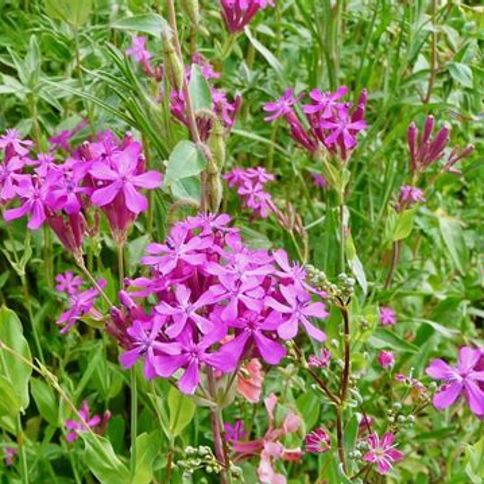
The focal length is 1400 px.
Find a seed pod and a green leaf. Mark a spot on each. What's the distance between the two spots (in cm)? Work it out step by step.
Seed pod: at (171, 62), depth ~ 33.1 cm
Green leaf: at (19, 347), depth ~ 35.8 cm
Offset in the image plane ~ 8.0 cm
Depth offset = 35.8 - 33.1 = 2.7 cm
Total distance = sqrt(offset in the image plane**2 + depth offset**2) = sqrt(8.0**2 + 2.7**2) = 8.4 cm
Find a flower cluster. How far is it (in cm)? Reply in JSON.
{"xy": [213, 304], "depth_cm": 30.8}
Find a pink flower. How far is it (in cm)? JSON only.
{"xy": [271, 449], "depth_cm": 36.7}
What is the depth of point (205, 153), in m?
0.33
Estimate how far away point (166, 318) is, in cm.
30.7
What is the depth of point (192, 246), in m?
0.31
